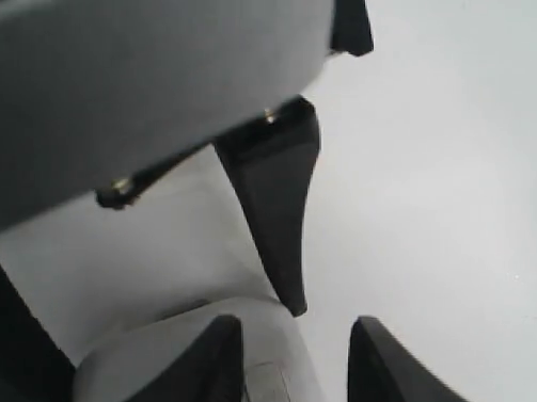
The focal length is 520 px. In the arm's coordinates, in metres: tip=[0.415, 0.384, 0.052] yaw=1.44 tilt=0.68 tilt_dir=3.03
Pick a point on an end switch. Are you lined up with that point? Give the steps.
End switch: at (269, 395)
Going straight down, the gripper lands at: (292, 386)
Offset right in the image ≈ -0.007 m
Offset up in the image ≈ -0.002 m
Image right, in the arm's axes = (cos(yaw), sin(yaw)) = (cos(1.44), sin(1.44)) = (0.130, 0.991)
Image up, in the arm's axes = (-sin(yaw), cos(yaw)) = (-0.991, 0.130)
Move = offset right × image right + offset up × image up = -0.007 × (0.130, 0.991) + (-0.002) × (-0.991, 0.130) = (0.001, -0.007) m
New position = tip + move = (0.415, 0.384) + (0.001, -0.007) = (0.416, 0.377) m
Distance to move = √(0.001² + (-0.007)²) = 0.007 m
Lined up (within 0.02 m)? 0.007 < 0.02, so yes
